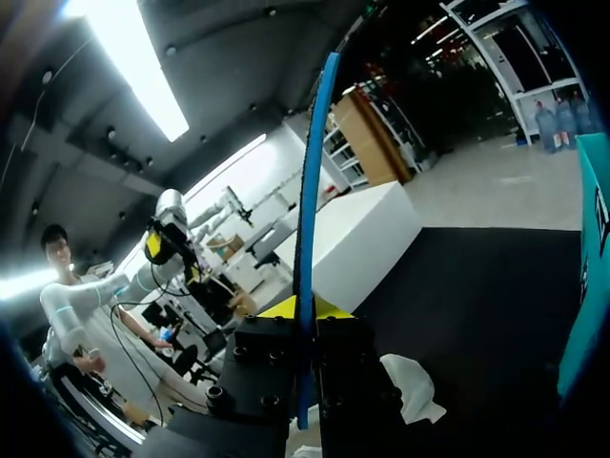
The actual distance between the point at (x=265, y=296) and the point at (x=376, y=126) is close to 3.31 meters.
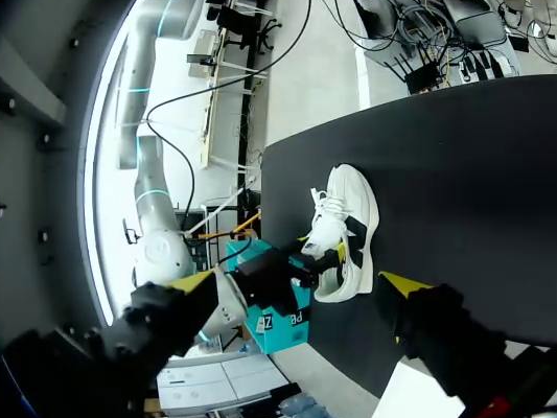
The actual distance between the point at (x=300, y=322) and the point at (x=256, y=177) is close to 2.63 meters.
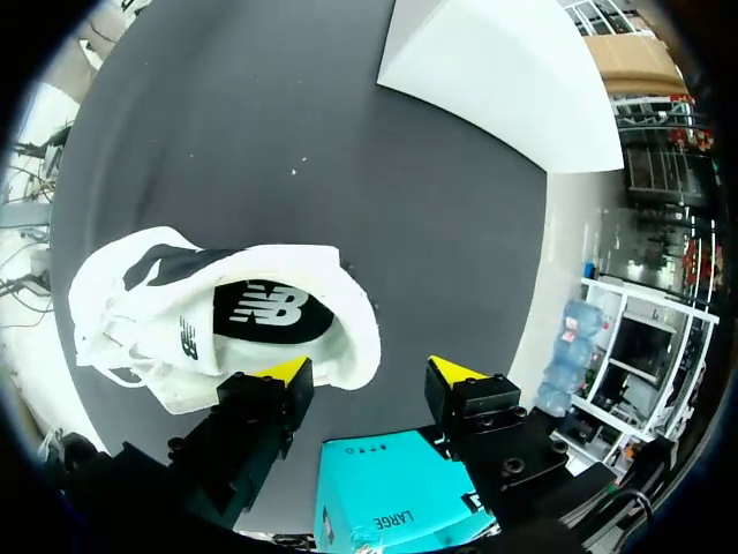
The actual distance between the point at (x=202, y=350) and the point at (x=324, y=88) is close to 0.24 meters.
